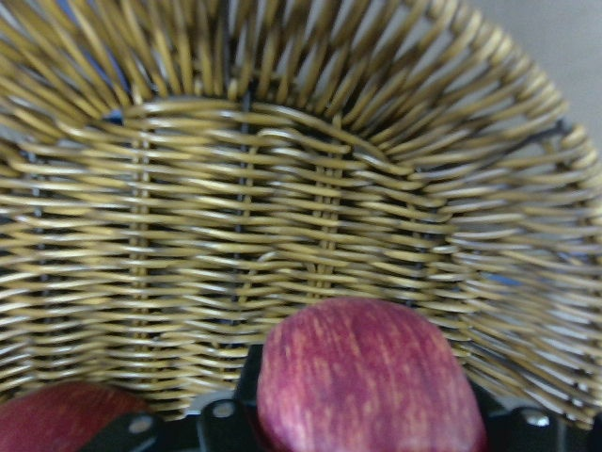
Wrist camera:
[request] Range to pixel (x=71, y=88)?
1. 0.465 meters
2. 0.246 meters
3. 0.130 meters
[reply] 3
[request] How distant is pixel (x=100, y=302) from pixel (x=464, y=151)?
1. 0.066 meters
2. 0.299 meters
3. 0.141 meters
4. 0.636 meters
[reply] 3
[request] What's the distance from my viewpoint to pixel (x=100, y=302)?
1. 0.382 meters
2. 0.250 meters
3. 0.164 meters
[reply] 3
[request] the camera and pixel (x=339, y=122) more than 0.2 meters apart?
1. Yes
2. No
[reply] 2
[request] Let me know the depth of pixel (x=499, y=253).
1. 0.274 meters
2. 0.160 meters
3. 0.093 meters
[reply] 2
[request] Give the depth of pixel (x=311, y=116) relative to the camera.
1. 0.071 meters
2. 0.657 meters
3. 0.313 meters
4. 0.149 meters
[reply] 4
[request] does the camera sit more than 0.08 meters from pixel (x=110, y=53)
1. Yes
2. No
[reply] 1
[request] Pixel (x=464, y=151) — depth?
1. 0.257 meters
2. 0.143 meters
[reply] 2
